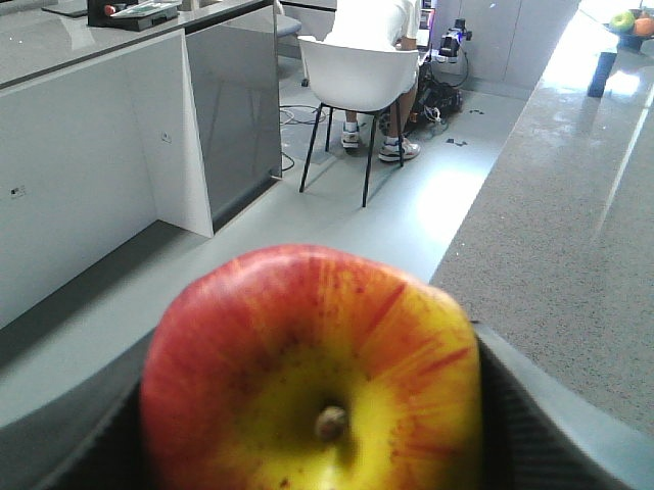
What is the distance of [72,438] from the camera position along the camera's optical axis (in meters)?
0.07

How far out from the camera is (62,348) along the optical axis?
5.767ft

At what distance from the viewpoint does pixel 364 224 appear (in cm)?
241.4

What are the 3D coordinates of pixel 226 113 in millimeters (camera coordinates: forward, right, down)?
(2164, -423, -493)

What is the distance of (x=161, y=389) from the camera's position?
8.7 centimetres

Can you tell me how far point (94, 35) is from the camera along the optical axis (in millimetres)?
1632

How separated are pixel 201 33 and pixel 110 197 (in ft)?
2.56

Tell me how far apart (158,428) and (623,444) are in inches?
2.85

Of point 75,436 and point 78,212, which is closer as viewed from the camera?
point 75,436

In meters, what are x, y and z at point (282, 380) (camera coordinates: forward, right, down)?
(0.089, -0.008, 0.027)

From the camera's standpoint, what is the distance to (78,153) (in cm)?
191.7

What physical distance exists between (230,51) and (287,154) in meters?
0.99

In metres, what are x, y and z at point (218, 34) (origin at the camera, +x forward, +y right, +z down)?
(1.962, -0.414, -0.754)

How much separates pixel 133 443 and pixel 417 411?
4.8 cm

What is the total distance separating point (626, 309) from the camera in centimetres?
78.6

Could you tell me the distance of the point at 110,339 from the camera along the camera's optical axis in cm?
179.7

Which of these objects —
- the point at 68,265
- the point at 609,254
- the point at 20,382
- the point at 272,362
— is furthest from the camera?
the point at 68,265

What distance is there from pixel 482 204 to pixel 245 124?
5.038ft

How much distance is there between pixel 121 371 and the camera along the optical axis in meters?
0.09

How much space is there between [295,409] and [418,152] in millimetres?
3017

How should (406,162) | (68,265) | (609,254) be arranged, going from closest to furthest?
(609,254) < (68,265) < (406,162)

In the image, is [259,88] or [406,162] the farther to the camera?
[406,162]

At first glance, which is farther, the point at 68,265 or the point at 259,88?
the point at 259,88
